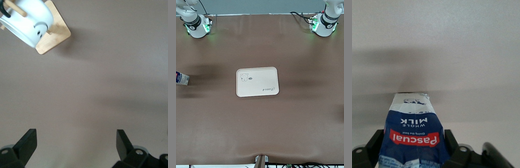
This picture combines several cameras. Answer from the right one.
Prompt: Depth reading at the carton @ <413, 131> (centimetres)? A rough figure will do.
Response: roughly 13 centimetres

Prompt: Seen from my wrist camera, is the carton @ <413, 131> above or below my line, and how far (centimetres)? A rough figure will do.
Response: 2 centimetres up

